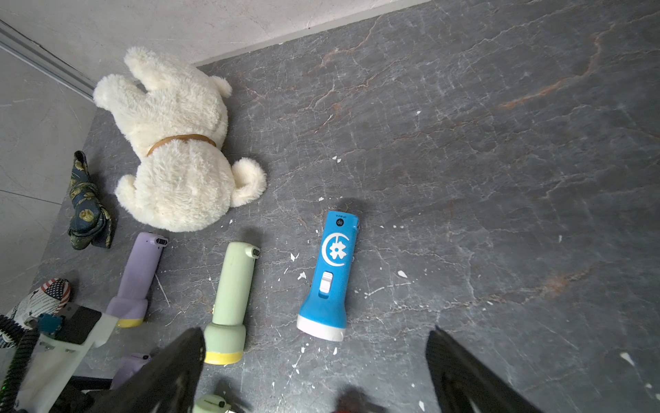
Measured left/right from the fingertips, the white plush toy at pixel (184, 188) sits 0.154m left.
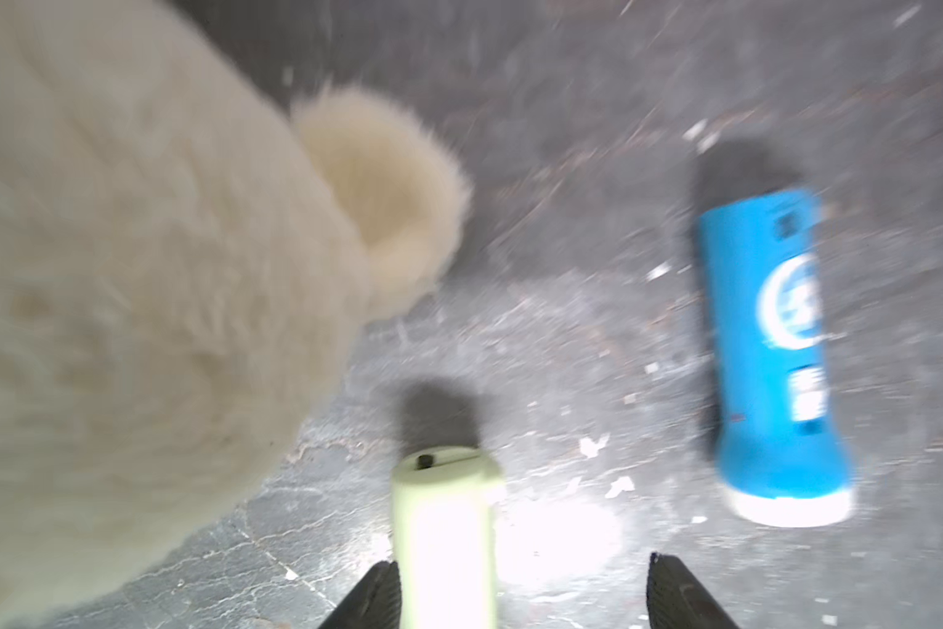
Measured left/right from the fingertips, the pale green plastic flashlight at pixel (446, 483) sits 0.026m left.
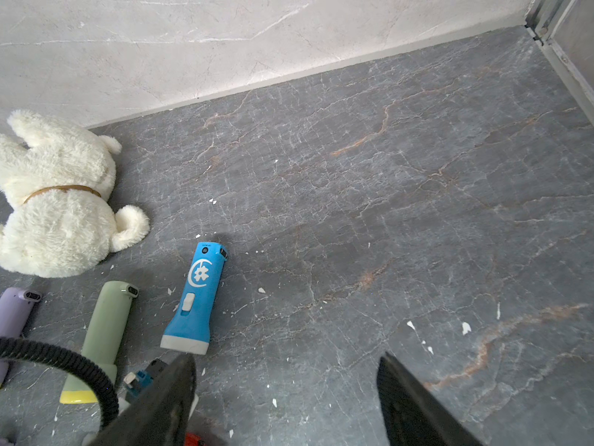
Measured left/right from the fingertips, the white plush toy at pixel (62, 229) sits 0.276m left.
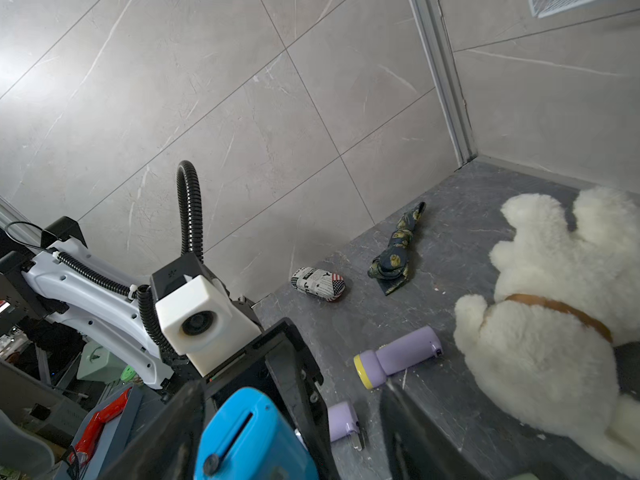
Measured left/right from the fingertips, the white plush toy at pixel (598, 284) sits 0.285m right.
